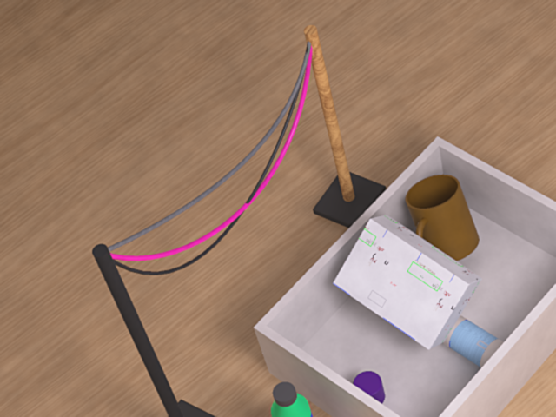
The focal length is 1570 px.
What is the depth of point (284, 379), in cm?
219.1
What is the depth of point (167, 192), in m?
2.450
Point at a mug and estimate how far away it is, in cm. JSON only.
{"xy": [443, 215], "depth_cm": 219.7}
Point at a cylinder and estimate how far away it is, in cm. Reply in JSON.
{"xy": [370, 385], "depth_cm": 213.0}
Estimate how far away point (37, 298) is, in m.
2.370
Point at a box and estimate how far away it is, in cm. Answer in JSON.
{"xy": [407, 281], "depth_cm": 210.8}
